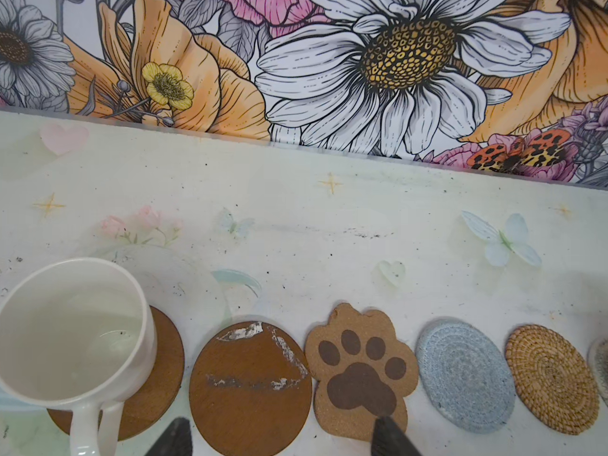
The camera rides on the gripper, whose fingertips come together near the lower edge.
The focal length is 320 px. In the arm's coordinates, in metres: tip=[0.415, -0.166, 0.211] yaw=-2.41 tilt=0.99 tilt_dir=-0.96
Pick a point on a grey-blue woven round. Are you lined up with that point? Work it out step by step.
Grey-blue woven round: at (466, 375)
Spot straight below the gripper: (243, 444)
Gap right in the image ≈ 0.225 m
Gap up in the image ≈ 0.057 m
Image right, in the arm's axes = (cos(yaw), sin(yaw)) = (cos(-2.41), sin(-2.41)) = (-0.744, -0.668)
Image up, in the arm's axes = (-sin(yaw), cos(yaw)) = (0.668, -0.744)
Move = gap right × image right + gap up × image up = 0.225 × (-0.744, -0.668) + 0.057 × (0.668, -0.744) = (-0.129, -0.193) m
New position = tip + move = (0.415, -0.166) + (-0.129, -0.193) = (0.286, -0.359) m
Length of the move = √((-0.129)² + (-0.193)²) = 0.232 m
Lined up (within 0.02 m)? 0.232 ≥ 0.02, so no
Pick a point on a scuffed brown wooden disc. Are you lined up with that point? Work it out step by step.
Scuffed brown wooden disc: at (250, 390)
Spot straight below the gripper: (243, 444)
Gap right in the image ≈ 0.004 m
Gap up in the image ≈ 0.038 m
Image right, in the arm's axes = (cos(yaw), sin(yaw)) = (cos(-2.41), sin(-2.41)) = (-0.744, -0.668)
Image up, in the arm's axes = (-sin(yaw), cos(yaw)) = (0.668, -0.744)
Move = gap right × image right + gap up × image up = 0.004 × (-0.744, -0.668) + 0.038 × (0.668, -0.744) = (0.022, -0.031) m
New position = tip + move = (0.415, -0.166) + (0.022, -0.031) = (0.437, -0.197) m
Length of the move = √(0.022² + (-0.031)²) = 0.038 m
Lined up (within 0.02 m)? 0.038 ≥ 0.02, so no
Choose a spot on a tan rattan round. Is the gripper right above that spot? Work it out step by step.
Tan rattan round: at (551, 377)
Spot straight below the gripper: (243, 444)
Gap right in the image ≈ 0.334 m
Gap up in the image ≈ 0.059 m
Image right, in the arm's axes = (cos(yaw), sin(yaw)) = (cos(-2.41), sin(-2.41)) = (-0.744, -0.668)
Image up, in the arm's axes = (-sin(yaw), cos(yaw)) = (0.668, -0.744)
Move = gap right × image right + gap up × image up = 0.334 × (-0.744, -0.668) + 0.059 × (0.668, -0.744) = (-0.209, -0.267) m
New position = tip + move = (0.415, -0.166) + (-0.209, -0.267) = (0.206, -0.433) m
Length of the move = √((-0.209)² + (-0.267)²) = 0.339 m
Lined up (within 0.02 m)? 0.339 ≥ 0.02, so no
